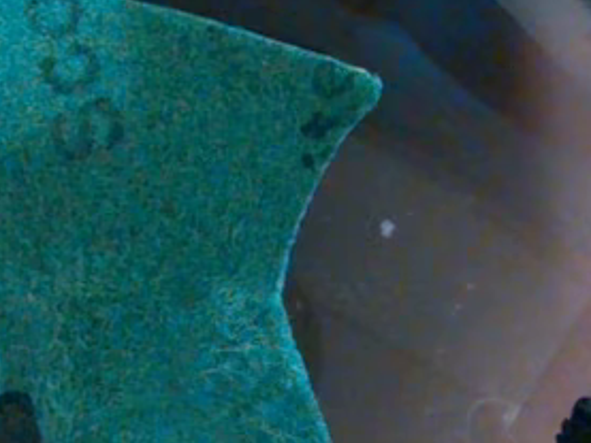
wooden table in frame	No.
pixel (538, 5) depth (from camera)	17 centimetres.
